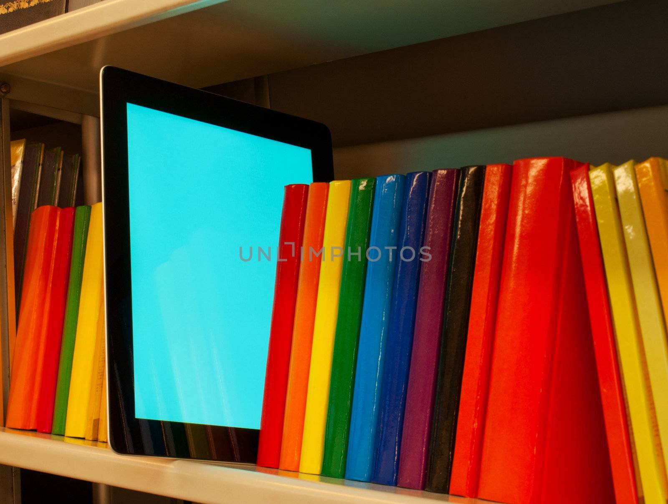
line length the purple book @ column 429, row 329 to the green book @ column 348, row 325 - 5.7 centimetres.
depth reading for the tablet computer - 71.8 centimetres.
estimated 3D distance, the point at column 467, row 128 to the blue book @ column 399, row 329 - 26.6 centimetres.
